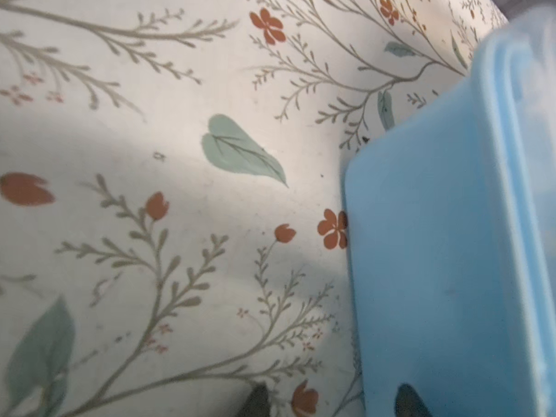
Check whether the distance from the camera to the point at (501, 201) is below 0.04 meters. no
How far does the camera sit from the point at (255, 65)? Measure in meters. around 0.125 meters
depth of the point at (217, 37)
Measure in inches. around 4.7 inches
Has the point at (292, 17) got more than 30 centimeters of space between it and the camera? no
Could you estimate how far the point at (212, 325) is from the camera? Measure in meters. around 0.097 meters
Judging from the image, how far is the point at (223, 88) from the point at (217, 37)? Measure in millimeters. around 18 millimeters
